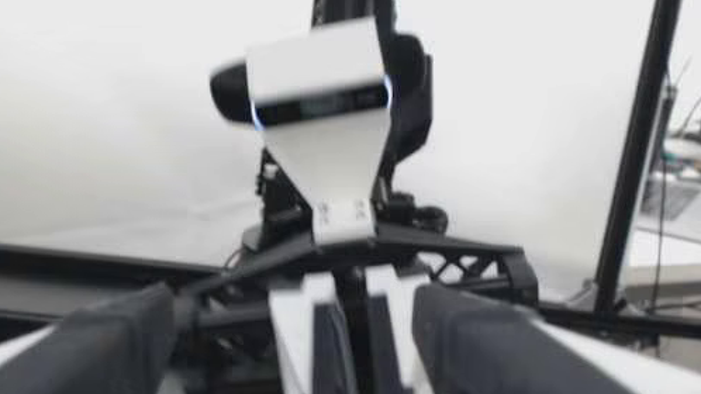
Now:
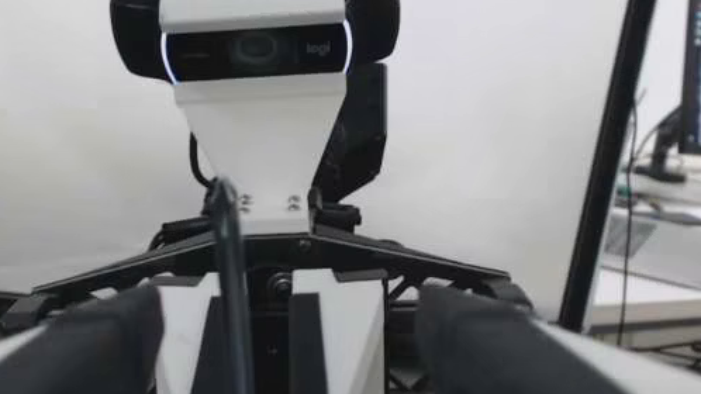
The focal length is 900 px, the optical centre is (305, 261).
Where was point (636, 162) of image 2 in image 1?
[686, 128]
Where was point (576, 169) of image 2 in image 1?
[612, 133]
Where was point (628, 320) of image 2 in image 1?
[663, 281]
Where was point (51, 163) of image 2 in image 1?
[116, 133]
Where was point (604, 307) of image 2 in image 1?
[639, 270]
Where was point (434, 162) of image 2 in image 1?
[475, 128]
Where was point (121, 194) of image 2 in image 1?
[181, 162]
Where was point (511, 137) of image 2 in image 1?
[550, 103]
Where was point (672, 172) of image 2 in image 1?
out of view
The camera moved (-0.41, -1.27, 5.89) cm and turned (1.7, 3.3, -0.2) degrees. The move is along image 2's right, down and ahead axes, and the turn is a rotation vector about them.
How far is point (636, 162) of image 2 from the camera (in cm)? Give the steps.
Same point in image 1: (686, 128)
Lens distortion: small
Without the rotation = (686, 128) rotated by (-1.7, -3.3, 0.2) degrees = (625, 159)
Disparity in x = 625 - 636 = -11 px
Pixels from centre = 625 - 305 = 320 px
Depth = (focal length × move right - pixels from centre × move ahead) / disparity = (900 × (-0.41) - 320 × 5.89) / (-11) = (-369 - 1884.8) / (-11) = -2253.8 / (-11) = 204.9 cm
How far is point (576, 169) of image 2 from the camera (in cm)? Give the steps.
Same point in image 1: (612, 133)
Lens distortion: small
Without the rotation = (612, 133) rotated by (-1.7, -3.3, 0.2) degrees = (555, 163)
Disparity in x = 555 - 576 = -21 px
Pixels from centre = 555 - 305 = 250 px
Depth = (focal length × move right - pixels from centre × move ahead) / disparity = (900 × (-0.41) - 250 × 5.89) / (-21) = (-369 - 1472.5) / (-21) = -1841.5 / (-21) = 87.7 cm
